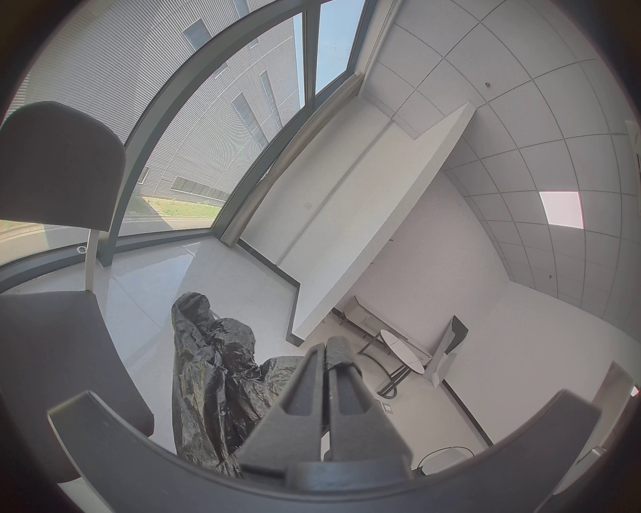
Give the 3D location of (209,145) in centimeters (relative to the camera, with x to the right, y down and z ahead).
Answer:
(-86.4, -87.4, 104.8)

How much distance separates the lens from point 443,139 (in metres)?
1.109

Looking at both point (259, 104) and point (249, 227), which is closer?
point (259, 104)

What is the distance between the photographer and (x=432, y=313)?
2.702 m

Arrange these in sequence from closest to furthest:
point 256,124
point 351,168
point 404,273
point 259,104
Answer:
point 259,104 < point 256,124 < point 351,168 < point 404,273

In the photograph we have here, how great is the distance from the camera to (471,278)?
2.663 m

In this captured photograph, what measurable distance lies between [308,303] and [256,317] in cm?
47.5

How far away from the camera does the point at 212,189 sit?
1.503 metres

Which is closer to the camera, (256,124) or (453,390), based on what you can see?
(256,124)

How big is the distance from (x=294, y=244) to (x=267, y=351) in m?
1.591

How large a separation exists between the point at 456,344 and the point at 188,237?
184.05 inches

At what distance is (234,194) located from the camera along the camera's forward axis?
1.921 meters

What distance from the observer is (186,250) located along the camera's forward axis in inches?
52.48

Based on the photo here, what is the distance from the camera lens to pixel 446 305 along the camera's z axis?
8.872 ft

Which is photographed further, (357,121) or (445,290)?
(445,290)

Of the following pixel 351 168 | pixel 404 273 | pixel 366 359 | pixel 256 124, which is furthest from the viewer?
pixel 404 273

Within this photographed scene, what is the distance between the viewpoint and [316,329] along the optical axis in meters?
1.853

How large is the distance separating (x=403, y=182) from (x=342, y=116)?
1.627 metres

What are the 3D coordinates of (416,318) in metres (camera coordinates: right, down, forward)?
(1.684, 1.072, 2.691)

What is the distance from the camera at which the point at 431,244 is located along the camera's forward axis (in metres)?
2.507

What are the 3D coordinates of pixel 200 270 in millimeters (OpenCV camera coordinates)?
(-1023, 111, 1283)

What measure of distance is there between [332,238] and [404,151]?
1.745 meters

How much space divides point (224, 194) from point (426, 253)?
3.009 m
